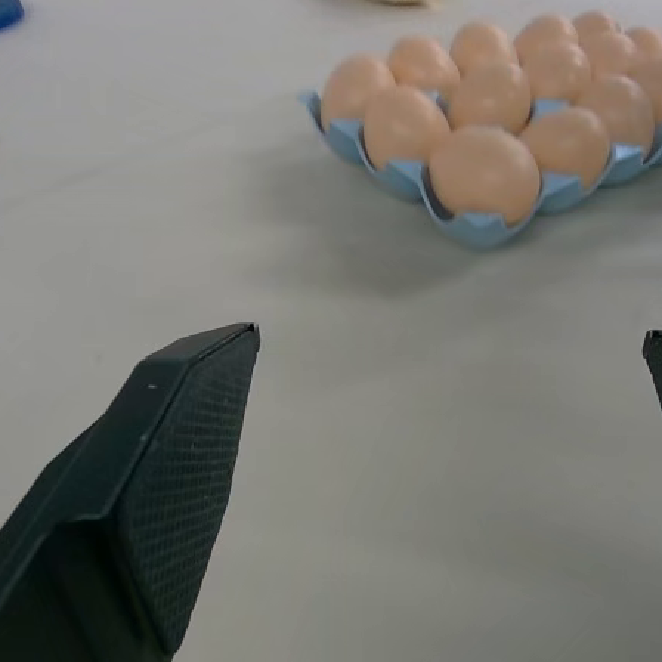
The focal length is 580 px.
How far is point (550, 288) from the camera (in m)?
0.241
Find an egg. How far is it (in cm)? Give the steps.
Position in the image: (482, 170)
Endpoints: (429, 162), (539, 183)
Size in the image = sqrt((539 - 429)^2 + (183 - 162)^2) = 112 px
Physical size: about 4.7 cm
Distance from the camera = focal length * physical size / size in the image = 580 * 4.7 / 112 = 24.3 cm
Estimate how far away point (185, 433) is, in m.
0.071
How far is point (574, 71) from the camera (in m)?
0.298
